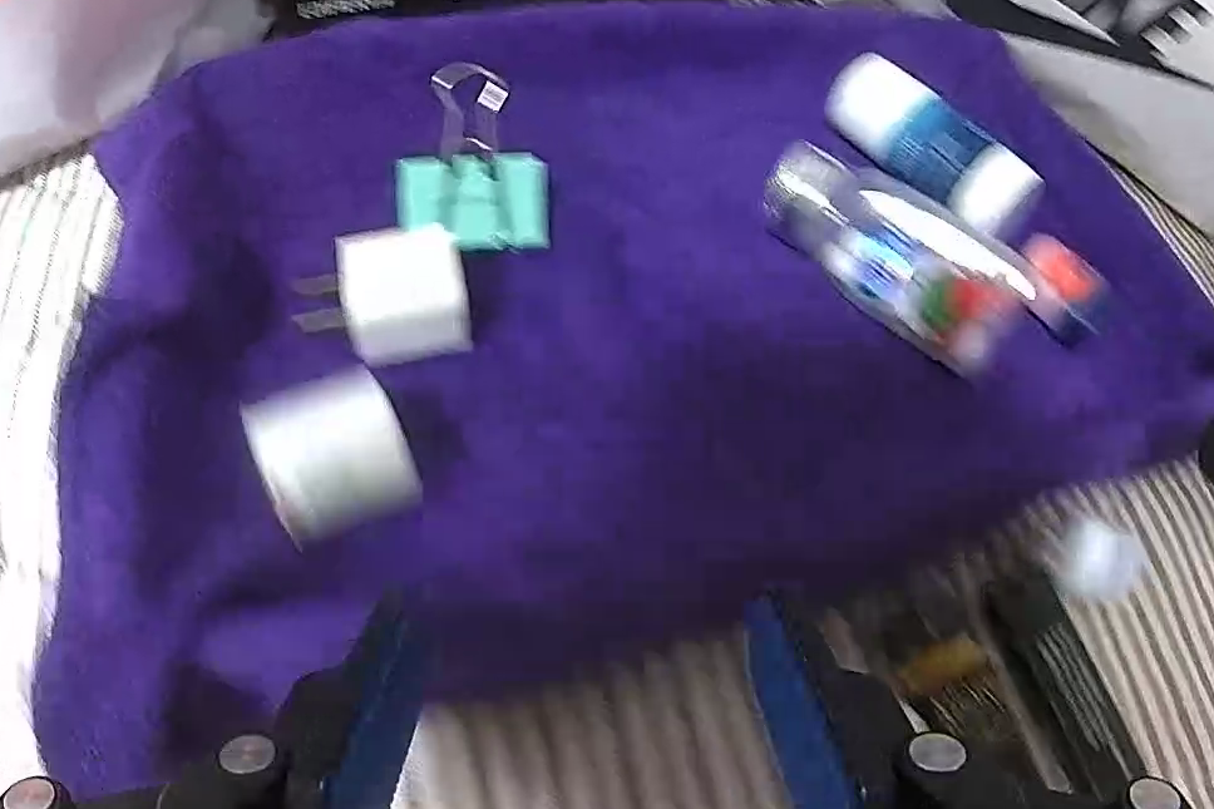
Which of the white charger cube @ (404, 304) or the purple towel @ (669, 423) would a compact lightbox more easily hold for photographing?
The white charger cube
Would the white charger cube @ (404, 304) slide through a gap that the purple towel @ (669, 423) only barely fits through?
Yes
